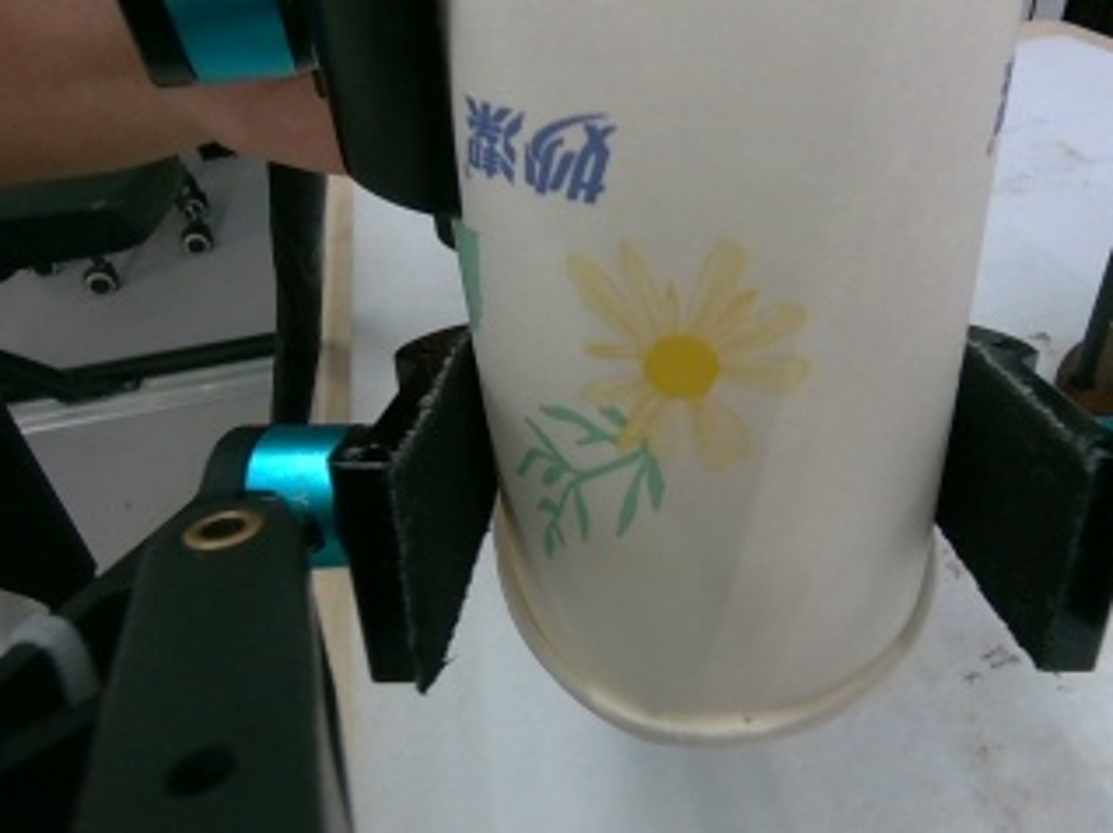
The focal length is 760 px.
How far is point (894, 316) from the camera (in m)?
0.077
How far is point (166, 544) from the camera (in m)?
0.069
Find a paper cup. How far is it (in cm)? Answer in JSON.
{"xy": [726, 152], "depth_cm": 6.6}
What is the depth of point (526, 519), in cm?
9.6
